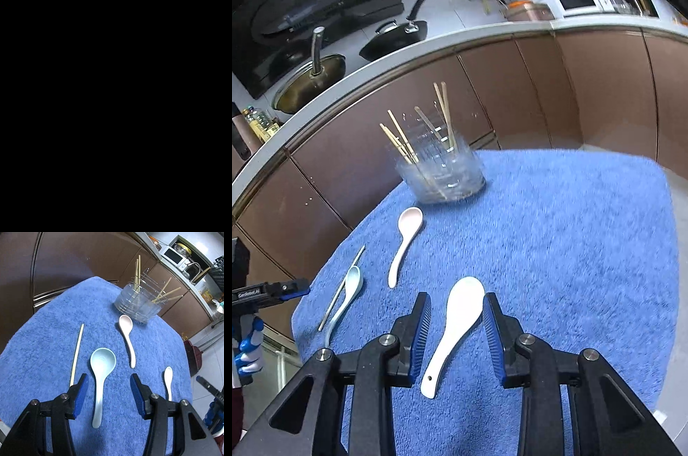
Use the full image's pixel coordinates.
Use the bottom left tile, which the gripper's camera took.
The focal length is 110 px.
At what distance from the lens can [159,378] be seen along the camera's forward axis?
0.274 m

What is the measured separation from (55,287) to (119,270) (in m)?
0.425

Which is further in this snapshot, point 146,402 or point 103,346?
point 103,346

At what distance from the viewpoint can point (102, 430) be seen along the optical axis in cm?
14.0

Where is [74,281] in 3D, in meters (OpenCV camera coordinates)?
(-0.150, -0.257, 0.358)

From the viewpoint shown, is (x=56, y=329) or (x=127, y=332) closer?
(x=56, y=329)

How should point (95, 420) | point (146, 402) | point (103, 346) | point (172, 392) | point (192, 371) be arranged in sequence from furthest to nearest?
1. point (192, 371)
2. point (172, 392)
3. point (103, 346)
4. point (95, 420)
5. point (146, 402)

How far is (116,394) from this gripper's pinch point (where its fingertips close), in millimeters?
90

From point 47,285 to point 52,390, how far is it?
319mm

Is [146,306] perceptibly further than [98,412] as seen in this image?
Yes

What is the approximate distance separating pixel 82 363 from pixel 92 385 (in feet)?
0.148

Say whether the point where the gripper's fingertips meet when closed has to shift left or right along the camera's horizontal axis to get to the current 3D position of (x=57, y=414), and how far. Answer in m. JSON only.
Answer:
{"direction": "left", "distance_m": 0.033}

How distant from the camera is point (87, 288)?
0.331m

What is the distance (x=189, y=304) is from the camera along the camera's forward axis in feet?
2.921

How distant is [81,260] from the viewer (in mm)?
280

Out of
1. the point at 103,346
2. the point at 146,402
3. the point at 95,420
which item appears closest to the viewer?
the point at 146,402

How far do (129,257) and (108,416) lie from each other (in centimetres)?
73.5

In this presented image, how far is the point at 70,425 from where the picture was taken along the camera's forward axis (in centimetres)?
12.3

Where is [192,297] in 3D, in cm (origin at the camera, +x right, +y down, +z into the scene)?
(88.7, -51.5, 83.0)

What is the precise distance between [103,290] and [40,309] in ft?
0.831

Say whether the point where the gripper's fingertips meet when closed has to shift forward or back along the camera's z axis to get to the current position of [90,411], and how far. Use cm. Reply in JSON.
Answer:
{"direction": "forward", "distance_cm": 2.3}

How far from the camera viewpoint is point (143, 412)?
0.212 ft

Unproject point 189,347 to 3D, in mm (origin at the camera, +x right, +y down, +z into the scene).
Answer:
(792, 28, 870)

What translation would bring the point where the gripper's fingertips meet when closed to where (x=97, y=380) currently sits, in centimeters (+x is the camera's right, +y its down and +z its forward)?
(-2.4, 2.7, 5.4)

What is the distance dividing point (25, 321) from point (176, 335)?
2.359 ft

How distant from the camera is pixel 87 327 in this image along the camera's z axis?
0.244 m

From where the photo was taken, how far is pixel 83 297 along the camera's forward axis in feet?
0.974
